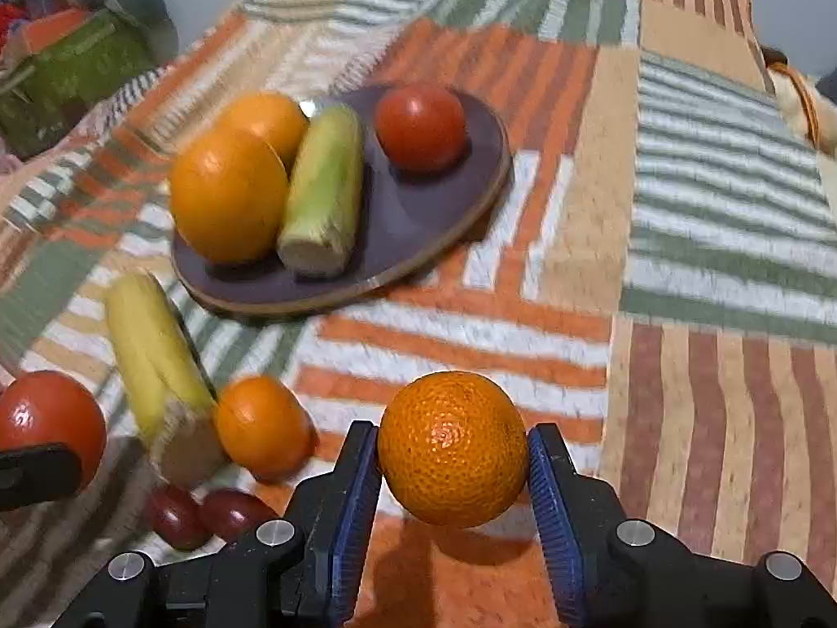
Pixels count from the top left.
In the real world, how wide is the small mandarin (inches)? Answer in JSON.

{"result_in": 1.3}

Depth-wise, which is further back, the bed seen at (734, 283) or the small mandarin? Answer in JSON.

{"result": "bed"}

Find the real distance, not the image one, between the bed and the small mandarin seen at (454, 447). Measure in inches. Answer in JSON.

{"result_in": 6.2}

